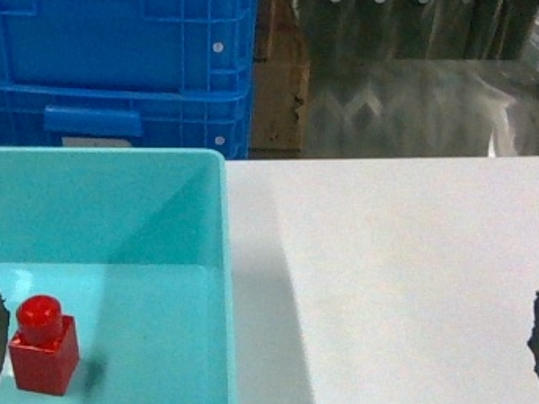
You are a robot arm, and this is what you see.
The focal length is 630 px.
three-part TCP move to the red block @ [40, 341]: 10.7 centimetres to the left, 21.5 centimetres down and 17.9 centimetres forward
